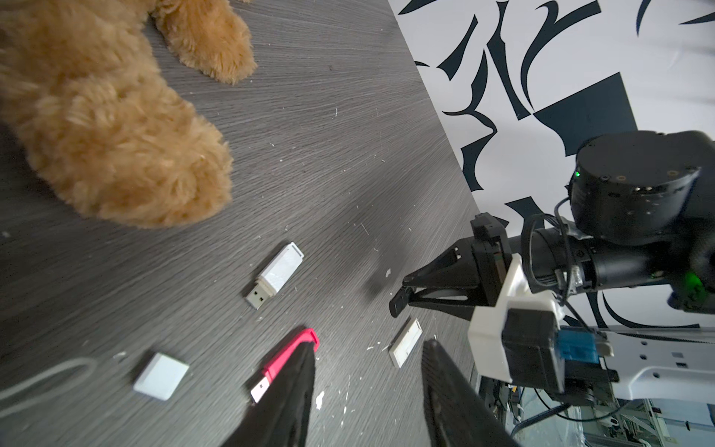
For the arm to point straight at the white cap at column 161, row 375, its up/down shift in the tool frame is 4cm down.
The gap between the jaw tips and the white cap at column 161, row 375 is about 12cm.
